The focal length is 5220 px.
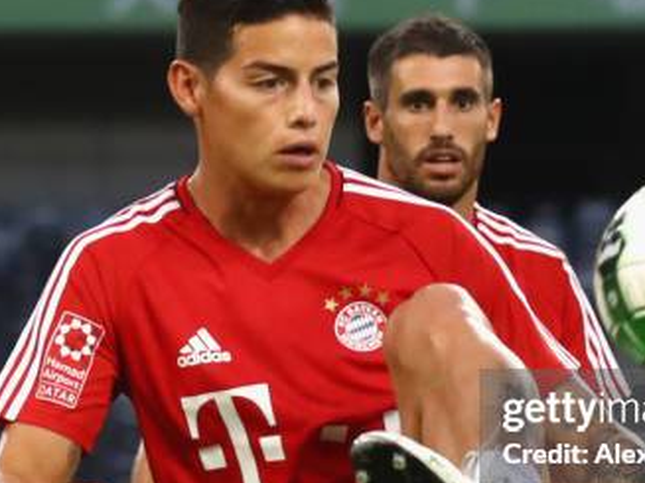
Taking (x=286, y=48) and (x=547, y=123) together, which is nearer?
(x=286, y=48)

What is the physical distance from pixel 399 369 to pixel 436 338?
14cm

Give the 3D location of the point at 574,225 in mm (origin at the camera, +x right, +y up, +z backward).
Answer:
(1071, 67, -22133)

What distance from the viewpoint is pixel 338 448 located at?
9.54 metres

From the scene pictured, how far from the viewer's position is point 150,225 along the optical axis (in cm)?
989

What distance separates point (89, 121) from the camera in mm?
25409

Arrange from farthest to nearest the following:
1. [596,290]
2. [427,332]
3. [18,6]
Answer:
[18,6], [596,290], [427,332]

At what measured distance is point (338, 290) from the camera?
9.74 meters

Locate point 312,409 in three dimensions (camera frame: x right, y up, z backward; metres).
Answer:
(-0.02, -0.31, -9.51)

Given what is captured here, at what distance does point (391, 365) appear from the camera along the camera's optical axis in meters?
8.79

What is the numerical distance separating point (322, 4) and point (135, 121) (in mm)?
15765

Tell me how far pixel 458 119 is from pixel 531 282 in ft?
3.03

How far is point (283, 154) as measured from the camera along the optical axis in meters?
9.57

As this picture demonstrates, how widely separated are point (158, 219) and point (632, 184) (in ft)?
47.4

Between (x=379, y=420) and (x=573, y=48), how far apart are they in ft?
48.1

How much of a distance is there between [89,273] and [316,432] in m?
0.55

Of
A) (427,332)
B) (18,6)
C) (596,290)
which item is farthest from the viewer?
(18,6)

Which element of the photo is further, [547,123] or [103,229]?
[547,123]

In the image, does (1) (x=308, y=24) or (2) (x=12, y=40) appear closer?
(1) (x=308, y=24)

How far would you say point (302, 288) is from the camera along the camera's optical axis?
9750 millimetres

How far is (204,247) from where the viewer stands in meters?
9.85

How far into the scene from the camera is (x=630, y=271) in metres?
10.0

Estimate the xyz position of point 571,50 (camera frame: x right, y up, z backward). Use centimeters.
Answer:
(117, 90, -2447)
